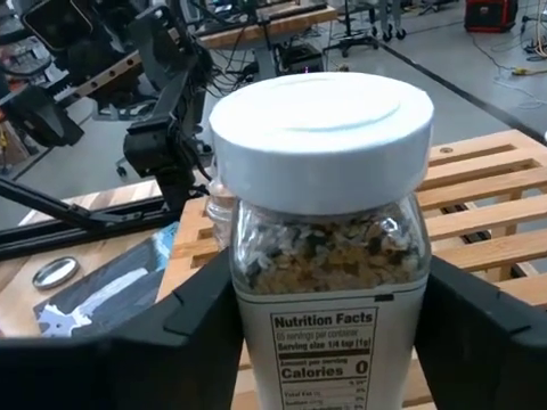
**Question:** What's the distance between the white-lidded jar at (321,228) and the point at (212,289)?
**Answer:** 2.6cm

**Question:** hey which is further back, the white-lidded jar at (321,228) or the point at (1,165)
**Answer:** the point at (1,165)

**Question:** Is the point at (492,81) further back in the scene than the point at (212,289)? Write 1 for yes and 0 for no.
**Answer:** 1

